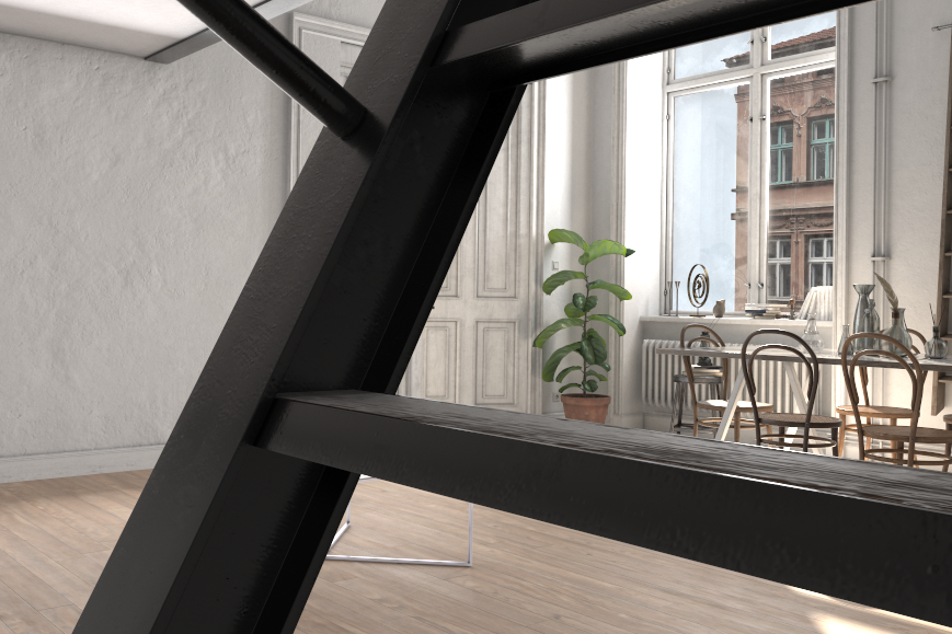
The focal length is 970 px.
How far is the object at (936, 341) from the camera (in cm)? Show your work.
Edges: (930, 303), (928, 358)
Actual size: about 27.7 cm
Size in pixels = sqrt((930 - 928)^2 + (358 - 303)^2) = 55 px
Distance = focal length * actual size / size in pixels = 970 * 27.7 / 55 = 488.5 cm
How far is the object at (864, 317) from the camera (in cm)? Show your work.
Edges: (864, 284), (864, 349)
Actual size: about 36.1 cm
Size in pixels = 349 - 284 = 65 px
Distance = focal length * actual size / size in pixels = 970 * 36.1 / 65 = 538.7 cm
